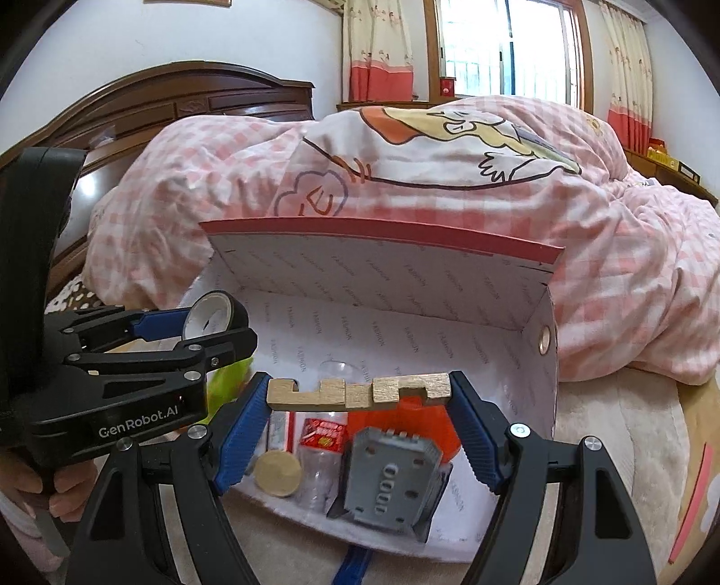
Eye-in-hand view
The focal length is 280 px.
Prompt: Can you tell how far the surface at (184, 104) is from the camera? Roughly is fine. Spell it out.
Response: Thirty-one inches

Prompt: What distance is the grey block seen at (389, 479) from the camera at? Roughly is fine. Spell it out.
Response: Five inches

Prompt: Which object lies further away from the lens, the dark wooden headboard seen at (180, 103) or the surface at (257, 92)?
Response: The surface at (257, 92)

Prompt: Please tell me the depth of the surface at (289, 146) as seen from the camera. Roughly is fine. Spell it out.
Response: Thirteen inches

